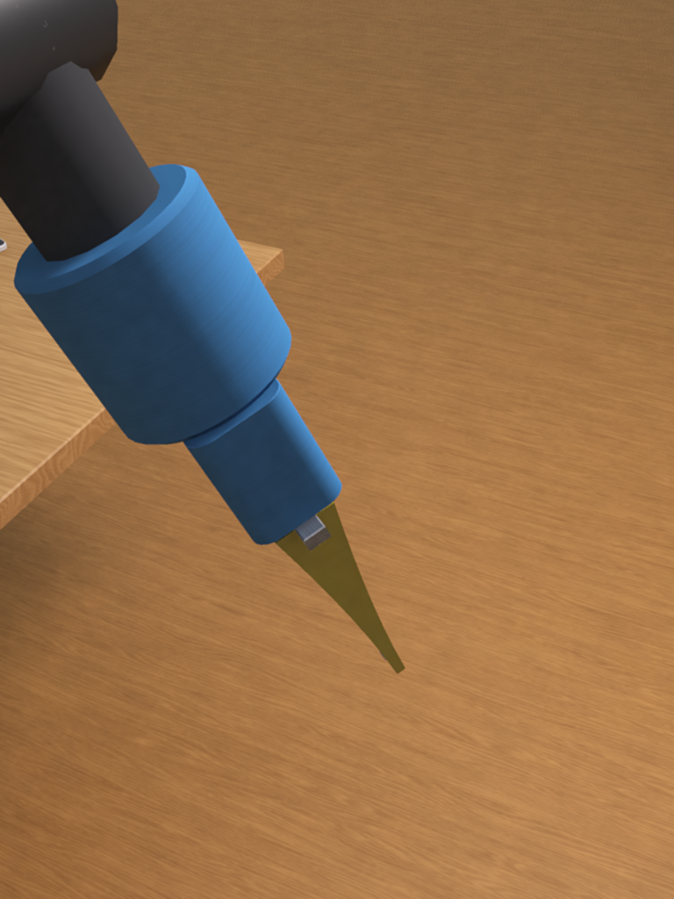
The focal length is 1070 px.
sensor-to-surface at (216, 475) distance (centimetres): 38
the surface at (119, 291)-the surface at (634, 148) closer to camera: surface at (119, 291)
depth diff the surface at (623, 450) - the surface at (15, 228) (centimetres): 72
the surface at (30, 835) depth from viewpoint (centimetres): 150
